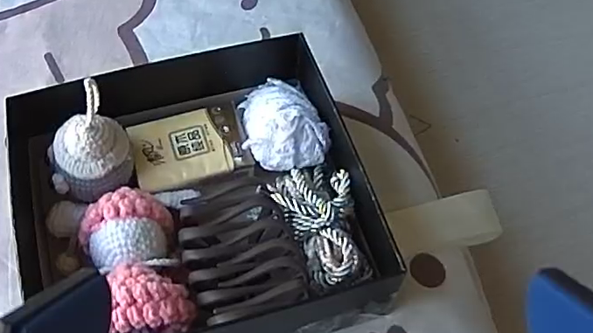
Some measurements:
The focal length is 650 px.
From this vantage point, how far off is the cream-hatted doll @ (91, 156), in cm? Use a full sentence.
The cream-hatted doll @ (91, 156) is at a depth of 36.5 cm.
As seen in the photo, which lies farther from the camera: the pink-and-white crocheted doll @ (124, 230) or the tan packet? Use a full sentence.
Between the pink-and-white crocheted doll @ (124, 230) and the tan packet, the more distant from the lens is the tan packet.
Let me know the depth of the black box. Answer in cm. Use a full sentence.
The depth at the black box is 36.1 cm.
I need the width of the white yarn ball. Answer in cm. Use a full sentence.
The white yarn ball is approximately 5.0 cm in width.
